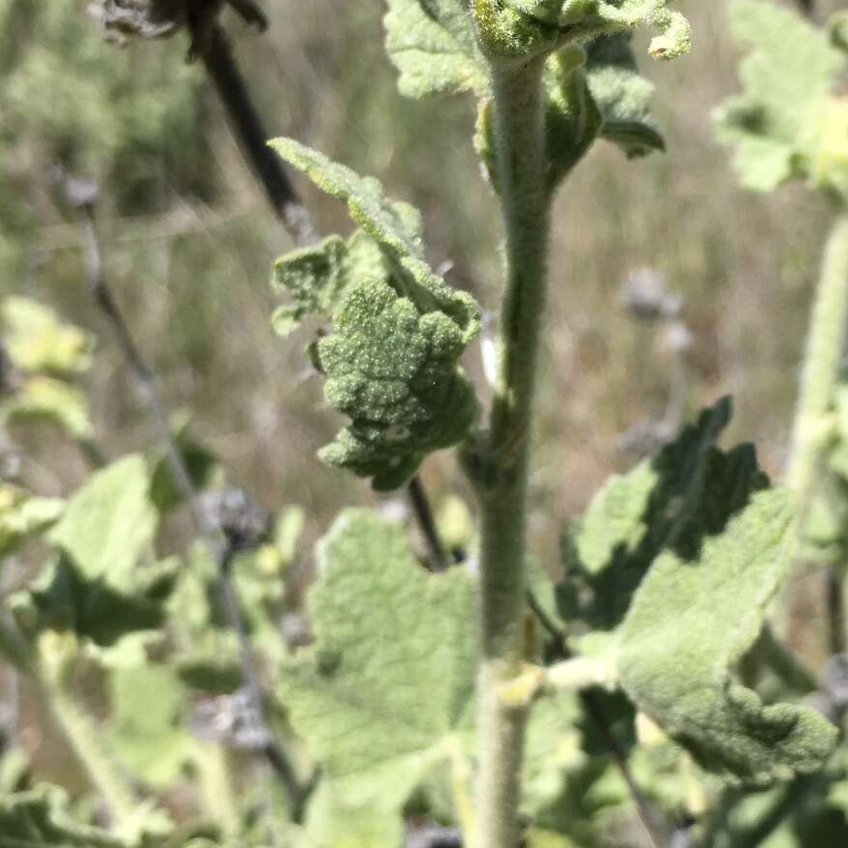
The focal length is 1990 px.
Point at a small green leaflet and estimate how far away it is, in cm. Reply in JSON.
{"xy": [382, 663], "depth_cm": 28.2}
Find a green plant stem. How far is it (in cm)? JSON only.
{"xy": [505, 556], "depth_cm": 24.0}
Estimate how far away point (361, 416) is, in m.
0.209
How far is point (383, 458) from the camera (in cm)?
21.7
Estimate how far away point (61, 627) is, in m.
0.313
